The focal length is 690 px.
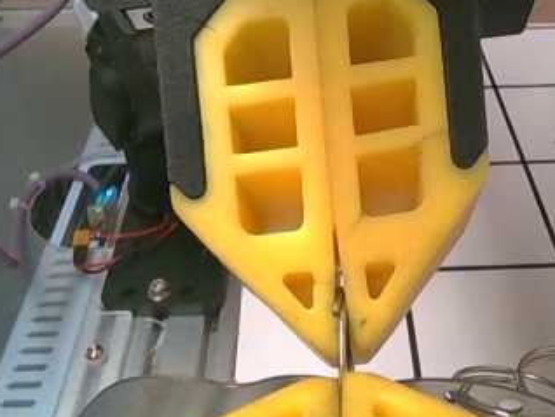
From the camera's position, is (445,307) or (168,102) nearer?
(168,102)

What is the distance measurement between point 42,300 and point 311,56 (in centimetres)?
35.9

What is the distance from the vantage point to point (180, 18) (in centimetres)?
11.1

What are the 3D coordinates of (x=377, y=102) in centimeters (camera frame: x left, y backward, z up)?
(-1.6, -10.9, 1.7)

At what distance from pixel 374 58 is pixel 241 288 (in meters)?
0.315

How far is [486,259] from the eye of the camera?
42.6 centimetres

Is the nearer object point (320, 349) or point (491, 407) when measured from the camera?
point (320, 349)

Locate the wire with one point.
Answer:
[348,353]

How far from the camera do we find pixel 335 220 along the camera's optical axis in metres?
0.109

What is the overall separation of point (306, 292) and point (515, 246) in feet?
1.152

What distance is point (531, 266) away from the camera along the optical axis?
1.373ft

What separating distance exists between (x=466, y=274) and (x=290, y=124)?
1.082ft

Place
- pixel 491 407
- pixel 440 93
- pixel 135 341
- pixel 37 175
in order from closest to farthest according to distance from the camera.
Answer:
1. pixel 440 93
2. pixel 491 407
3. pixel 135 341
4. pixel 37 175

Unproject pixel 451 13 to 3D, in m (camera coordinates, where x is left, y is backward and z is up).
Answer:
(-0.028, -0.106, 0.031)

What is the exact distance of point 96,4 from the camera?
146 mm

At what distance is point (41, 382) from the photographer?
384mm

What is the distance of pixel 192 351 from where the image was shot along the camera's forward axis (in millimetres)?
392

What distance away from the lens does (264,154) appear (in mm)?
109
